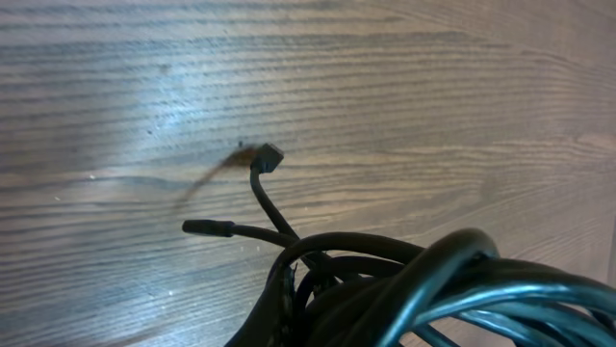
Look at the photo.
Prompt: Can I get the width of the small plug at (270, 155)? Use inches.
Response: 0.7 inches

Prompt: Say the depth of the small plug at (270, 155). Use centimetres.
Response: 22.7 centimetres

